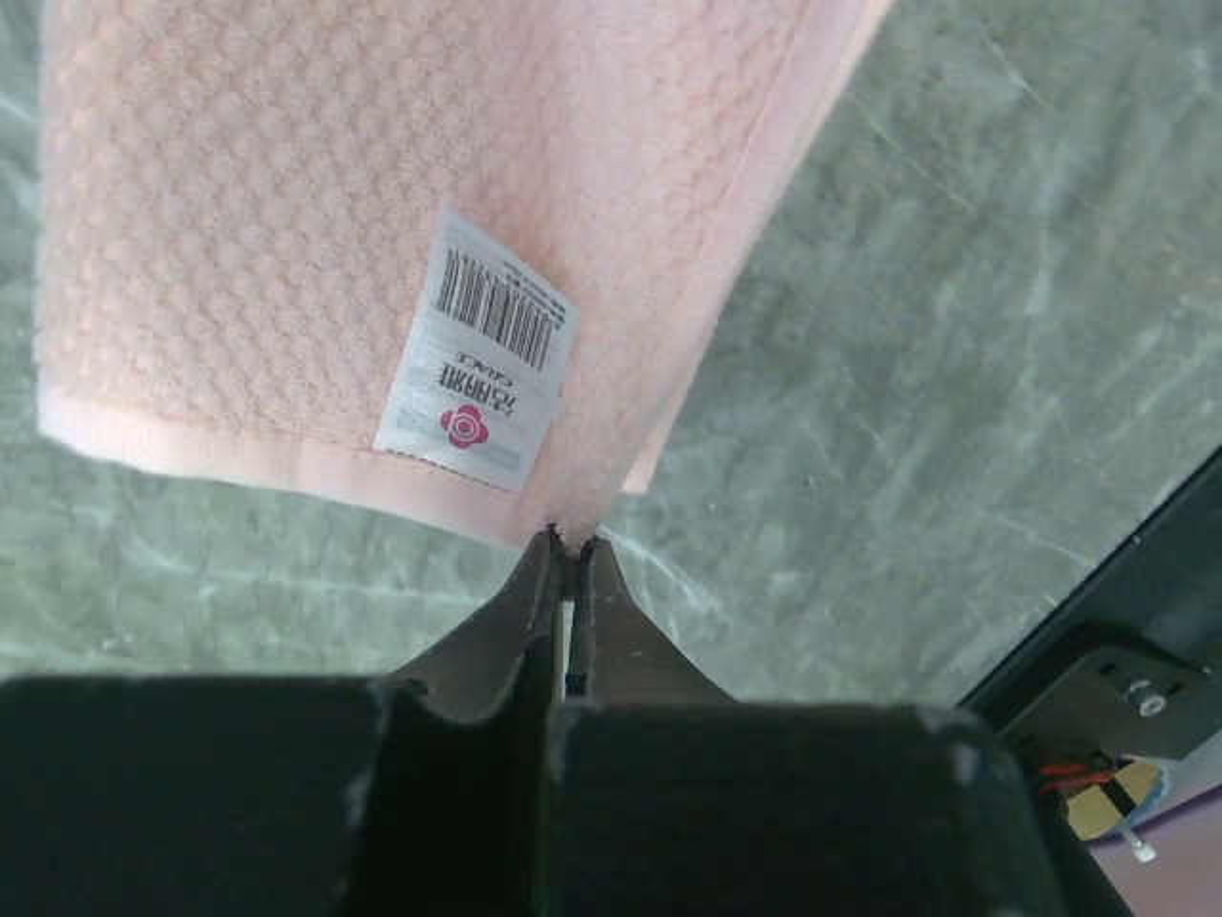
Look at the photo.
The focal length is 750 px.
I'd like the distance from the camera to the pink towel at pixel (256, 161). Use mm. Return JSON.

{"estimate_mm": 114}

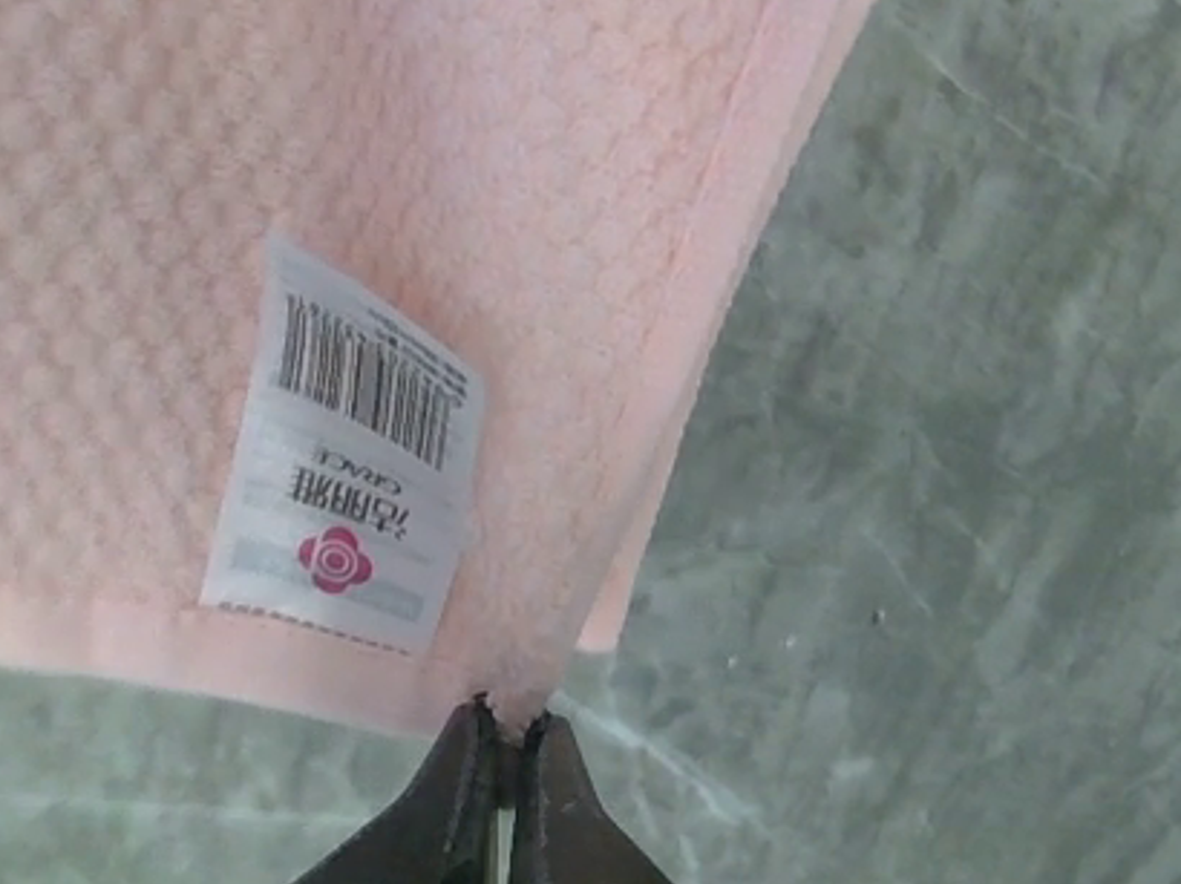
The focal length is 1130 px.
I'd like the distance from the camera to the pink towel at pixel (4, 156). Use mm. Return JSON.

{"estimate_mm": 113}

